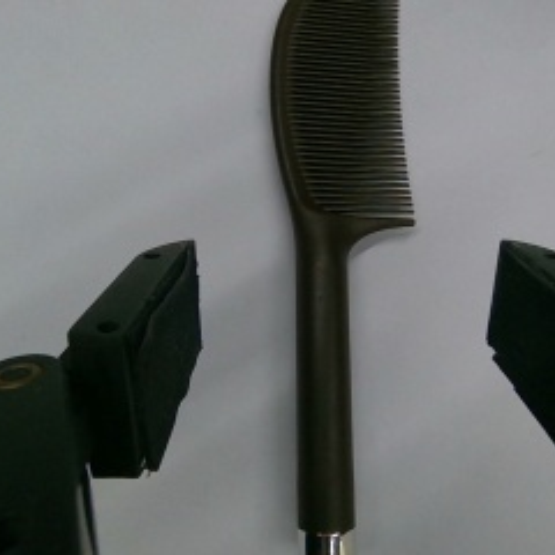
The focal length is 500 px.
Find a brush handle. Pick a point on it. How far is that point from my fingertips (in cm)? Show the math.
Where the fingertips would meet: at (359, 286), depth: about 11.2 cm
Brush handle: at (327, 477), depth: about 16.1 cm
Forward = object depth - fingertip depth = 16.1 - 11.2 = 4.9 cm
Right of the fingertips: about -0.6 cm
Down from the fingertips: about 6.2 cm
Distance = sqrt(forward^2 + right^2 + down^2) = sqrt(4.9^2 + (-0.6)^2 + 6.2^2) = 7.9 cm
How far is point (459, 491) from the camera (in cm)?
18.1
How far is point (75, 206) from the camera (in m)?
0.187
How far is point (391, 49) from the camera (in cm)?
20.5
